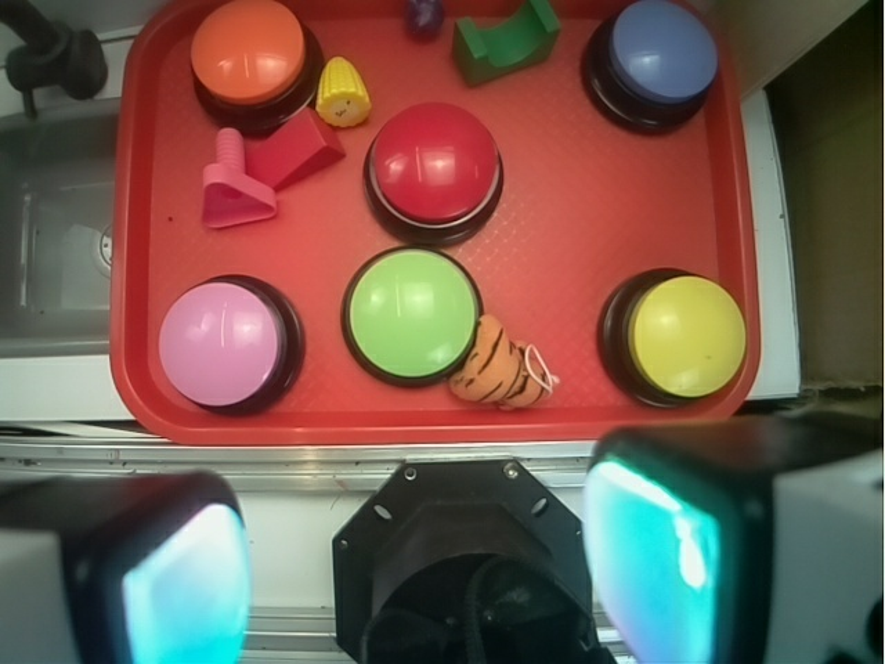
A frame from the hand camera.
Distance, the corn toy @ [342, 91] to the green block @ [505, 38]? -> Roughly 11.4 centimetres in a straight line.
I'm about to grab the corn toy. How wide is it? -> Somewhere near 2.9 centimetres.
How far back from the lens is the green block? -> Around 28.4 centimetres.
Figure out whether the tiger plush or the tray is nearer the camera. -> The tiger plush is in front.
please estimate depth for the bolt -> Looks like 25.6 centimetres.
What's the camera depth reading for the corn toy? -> Estimated at 26.3 centimetres.
